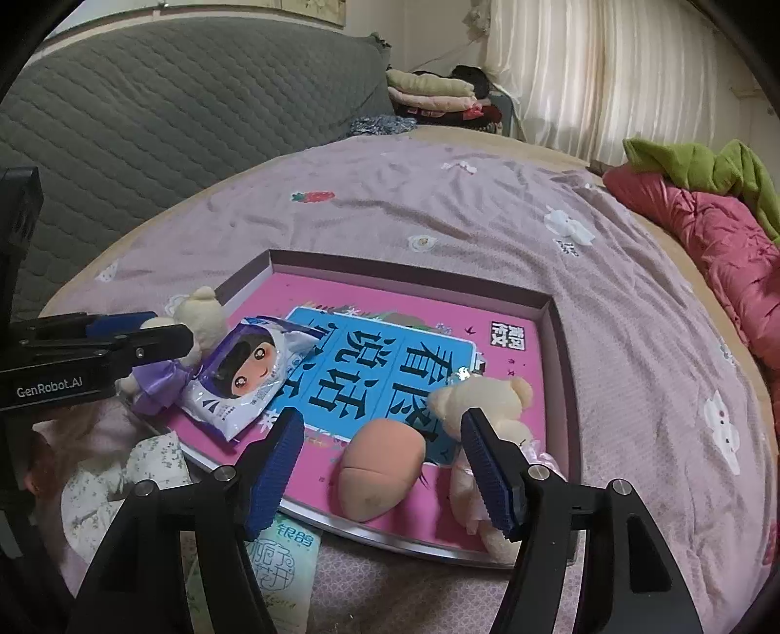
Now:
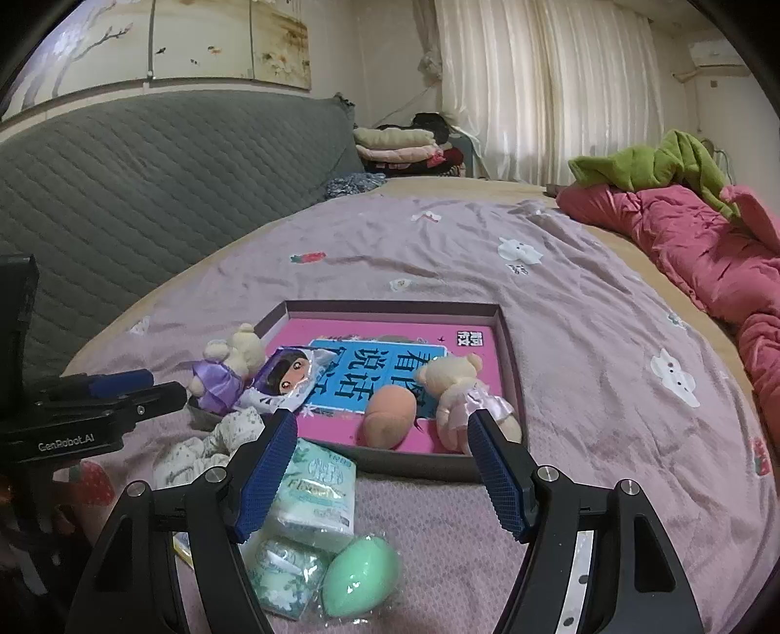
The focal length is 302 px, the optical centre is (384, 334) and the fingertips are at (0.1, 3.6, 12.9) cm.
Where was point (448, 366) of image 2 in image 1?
[484, 396]
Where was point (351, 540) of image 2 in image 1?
out of view
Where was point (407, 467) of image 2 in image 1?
[397, 548]
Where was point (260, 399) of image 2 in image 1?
[203, 402]
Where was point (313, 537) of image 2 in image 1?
out of view
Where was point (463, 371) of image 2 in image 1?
[506, 409]
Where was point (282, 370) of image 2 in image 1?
[238, 358]
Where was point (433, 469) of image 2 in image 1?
[434, 556]
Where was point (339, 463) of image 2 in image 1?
[292, 542]
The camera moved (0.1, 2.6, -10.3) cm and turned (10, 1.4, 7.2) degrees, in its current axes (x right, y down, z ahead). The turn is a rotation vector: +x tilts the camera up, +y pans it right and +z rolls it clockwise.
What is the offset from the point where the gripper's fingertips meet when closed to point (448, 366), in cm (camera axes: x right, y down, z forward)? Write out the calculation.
In image 1: (484, 396)
Lens distortion: small
With the camera's turn undone = (484, 396) rotated by (-10, -1.4, -7.2) degrees = (491, 439)
Parallax in y = 439 - 366 = 73 px
Pixels from centre = 439 - 334 = 105 px
Depth = (focal length * move down - pixels from centre * move ahead) / parallax = (302 * 2.6 - 105 * (-10.3)) / 73 = (785.2 - (-1081.5)) / 73 = 1866.7 / 73 = 25.6 cm
Right of the camera = (x - centre x) * depth / focal length = (448 - 384) * 25.6 / 302 = 5.4 cm
Down from the camera = (y - centre y) * depth / focal length = (366 - 334) * 25.6 / 302 = 2.7 cm
From the fingertips = (right, down, depth) - fingertips = (5.4, 2.7, 25.6) - (0.1, 3.6, 12.9) = (5.3, -0.9, 12.7) cm
Between the fingers? no
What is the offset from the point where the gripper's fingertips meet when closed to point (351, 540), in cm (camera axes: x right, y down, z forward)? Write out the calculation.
In image 1: out of view, so can't triangulate
Depth ~ 13.9 cm
Right of the camera ~ -1.8 cm
Down from the camera ~ 11.4 cm
From the fingertips = (right, down, depth) - fingertips = (-1.8, 11.4, 13.9) - (0.1, 3.6, 12.9) = (-1.9, 7.8, 1.0) cm
Between the fingers? no
